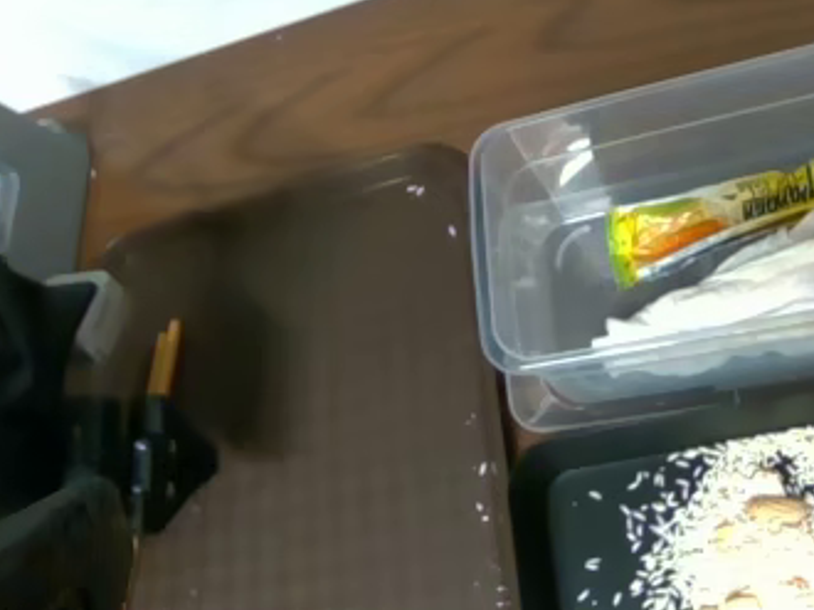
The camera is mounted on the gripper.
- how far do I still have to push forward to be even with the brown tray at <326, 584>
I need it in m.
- 0.250 m forward.
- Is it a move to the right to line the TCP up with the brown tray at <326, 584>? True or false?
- false
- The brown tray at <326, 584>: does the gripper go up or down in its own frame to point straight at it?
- Down.
